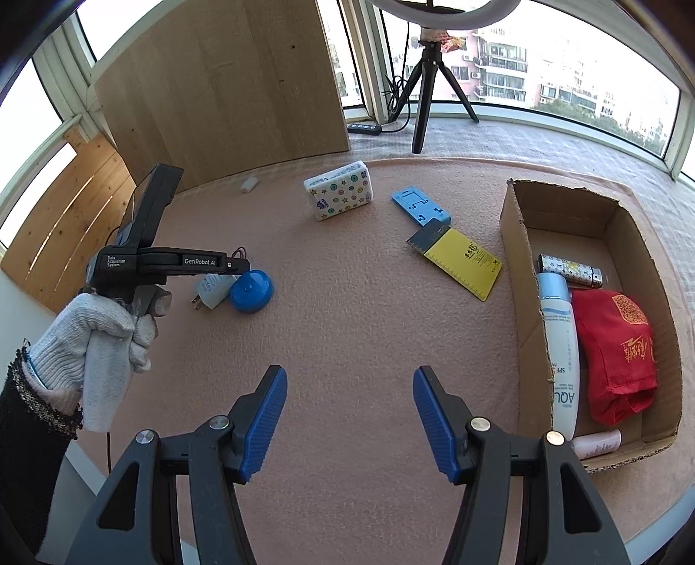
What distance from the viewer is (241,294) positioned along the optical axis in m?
0.266

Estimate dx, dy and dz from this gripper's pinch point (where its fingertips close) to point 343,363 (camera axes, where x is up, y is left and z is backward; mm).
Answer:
(-17, 6, -98)

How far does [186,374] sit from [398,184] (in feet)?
1.152

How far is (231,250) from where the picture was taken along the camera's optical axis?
0.334 m

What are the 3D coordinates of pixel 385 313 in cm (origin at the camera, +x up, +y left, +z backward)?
(-1.0, -3.3, -24.2)

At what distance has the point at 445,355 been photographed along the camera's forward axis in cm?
21.1

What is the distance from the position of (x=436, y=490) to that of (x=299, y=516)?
0.112 m

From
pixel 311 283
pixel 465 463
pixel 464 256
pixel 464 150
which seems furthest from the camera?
pixel 464 150

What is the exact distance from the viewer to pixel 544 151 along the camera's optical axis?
12.84 inches

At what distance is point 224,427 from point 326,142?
444 millimetres

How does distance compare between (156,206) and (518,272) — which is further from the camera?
(518,272)

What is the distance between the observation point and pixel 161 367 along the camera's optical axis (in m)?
0.266

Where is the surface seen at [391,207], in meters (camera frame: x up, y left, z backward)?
(0.113, -0.052, -0.308)

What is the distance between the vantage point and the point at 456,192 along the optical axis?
0.301 m

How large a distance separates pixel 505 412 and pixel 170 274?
0.952 feet

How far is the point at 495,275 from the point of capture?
232 mm

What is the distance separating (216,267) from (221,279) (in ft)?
0.254

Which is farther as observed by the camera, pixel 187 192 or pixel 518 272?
pixel 187 192

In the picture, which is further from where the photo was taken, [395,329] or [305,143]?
[305,143]

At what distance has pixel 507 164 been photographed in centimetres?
31.2

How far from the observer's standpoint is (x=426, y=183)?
319 millimetres

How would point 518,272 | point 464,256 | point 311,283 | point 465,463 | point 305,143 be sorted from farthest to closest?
1. point 305,143
2. point 311,283
3. point 464,256
4. point 518,272
5. point 465,463

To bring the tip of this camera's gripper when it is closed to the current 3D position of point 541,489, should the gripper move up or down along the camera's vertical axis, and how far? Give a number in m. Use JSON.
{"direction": "down", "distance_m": 0.017}

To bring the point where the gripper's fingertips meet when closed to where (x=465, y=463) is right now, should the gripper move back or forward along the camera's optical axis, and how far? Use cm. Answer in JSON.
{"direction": "back", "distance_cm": 6.8}

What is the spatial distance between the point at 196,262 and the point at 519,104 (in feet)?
2.127

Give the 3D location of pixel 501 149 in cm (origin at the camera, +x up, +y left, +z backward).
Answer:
(25.4, -25.4, -34.1)

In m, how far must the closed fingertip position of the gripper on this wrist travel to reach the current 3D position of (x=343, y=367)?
0.098
